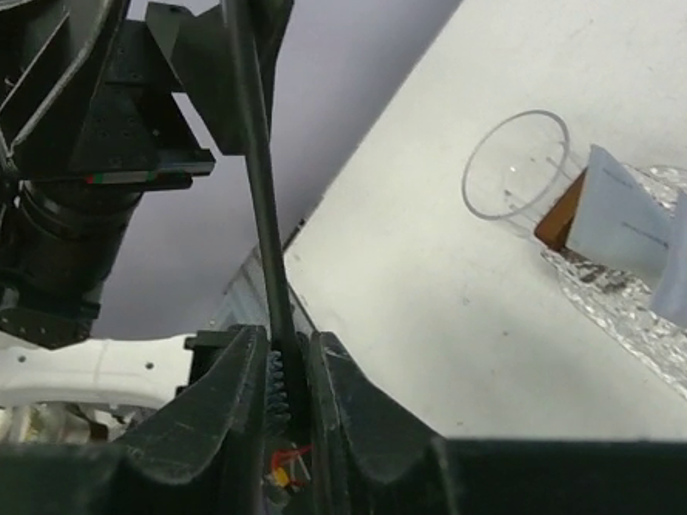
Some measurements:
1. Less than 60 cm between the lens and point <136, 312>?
no
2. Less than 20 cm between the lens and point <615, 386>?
no
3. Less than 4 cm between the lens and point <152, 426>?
no
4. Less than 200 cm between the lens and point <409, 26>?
yes
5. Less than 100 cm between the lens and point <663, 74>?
yes
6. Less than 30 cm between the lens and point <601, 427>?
no
